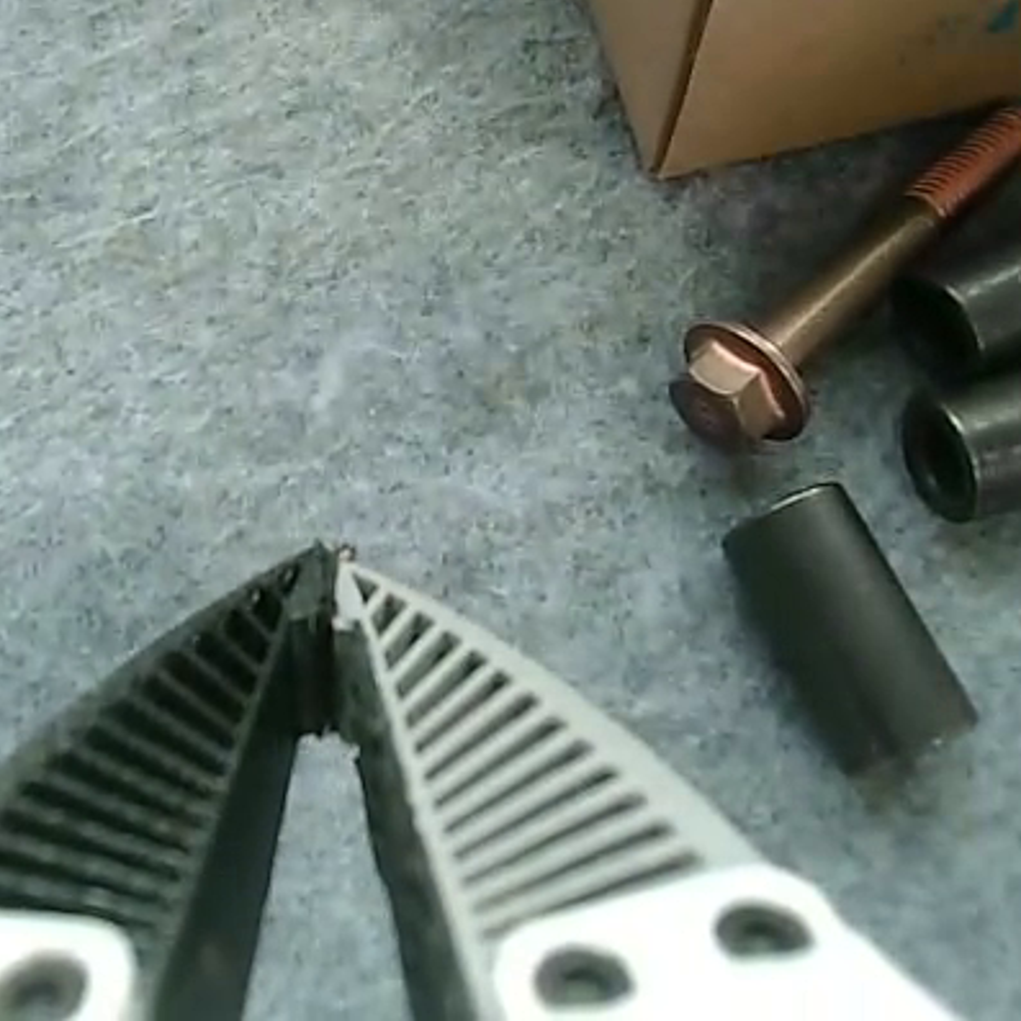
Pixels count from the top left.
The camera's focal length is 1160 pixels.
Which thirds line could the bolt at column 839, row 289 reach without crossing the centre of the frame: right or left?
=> right
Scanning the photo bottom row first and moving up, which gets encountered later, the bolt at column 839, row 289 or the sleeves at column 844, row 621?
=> the bolt
